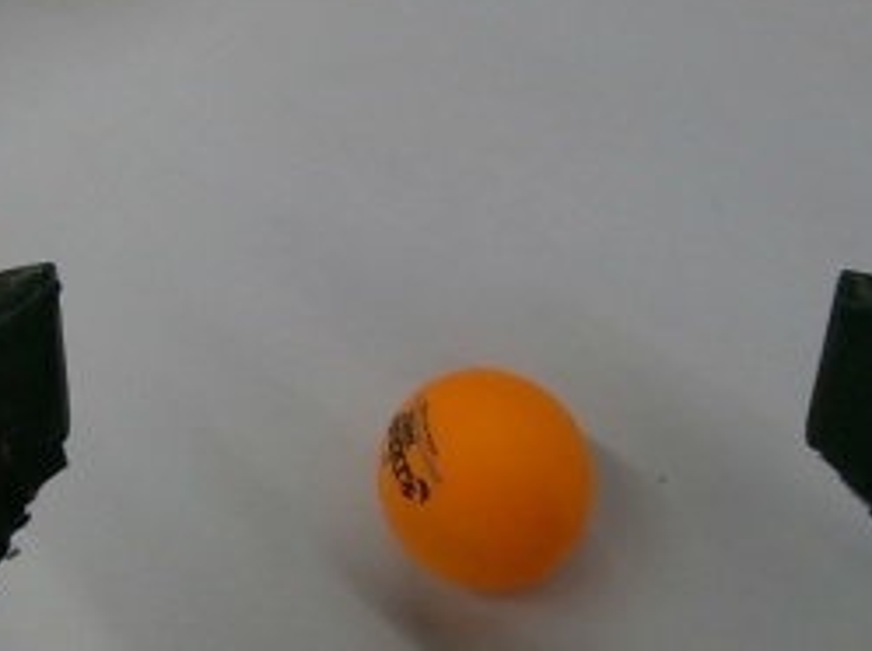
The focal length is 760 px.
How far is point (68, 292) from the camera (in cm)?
20.3
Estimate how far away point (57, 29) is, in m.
0.29
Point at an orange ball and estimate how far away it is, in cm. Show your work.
Location: (488, 460)
Opposite edges: (407, 401), (563, 557)
Span in pixels = √((563 - 407)² + (557 - 401)²) = 221 px
Actual span ≈ 3.7 cm
Depth = focal length × actual span / span in pixels = 760 × 3.7 / 221 = 12.7 cm
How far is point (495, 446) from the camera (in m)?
0.13
